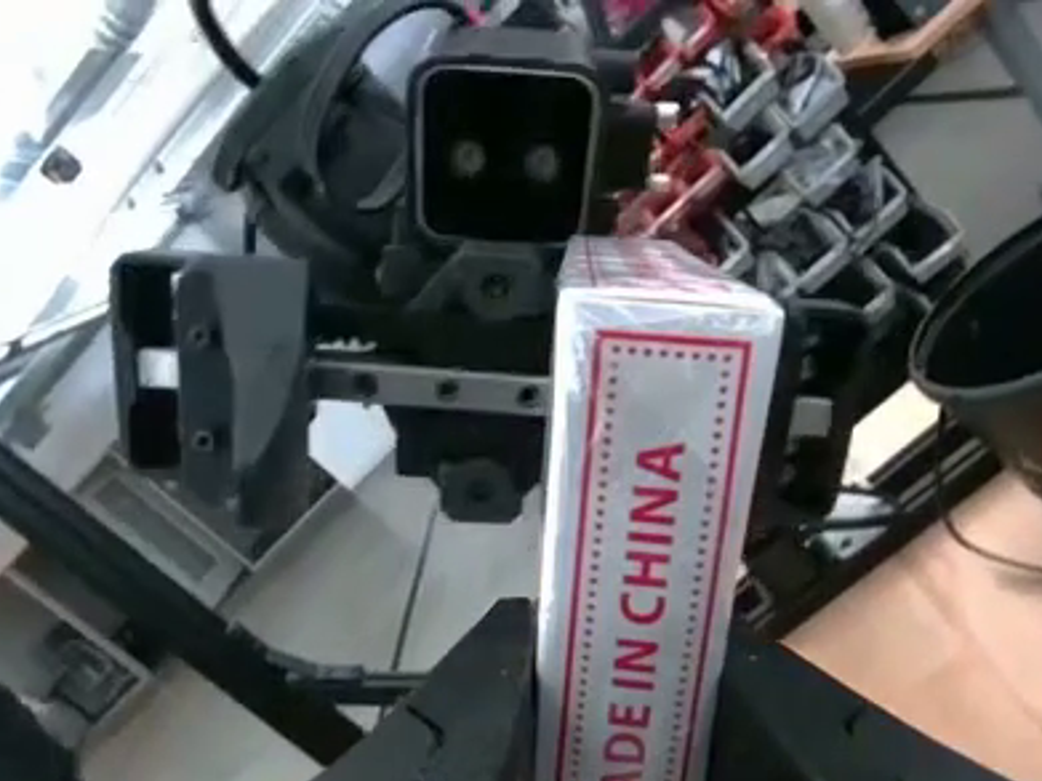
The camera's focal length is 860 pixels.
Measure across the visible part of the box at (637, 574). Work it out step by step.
Actual size ≈ 1.8 cm
Edge pixels: (541, 563), (734, 587)
Apparent size = √((734 − 541)² + (587 − 563)²) = 194 px
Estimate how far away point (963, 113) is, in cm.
348.3
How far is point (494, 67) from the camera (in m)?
0.20
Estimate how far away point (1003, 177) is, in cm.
279.9
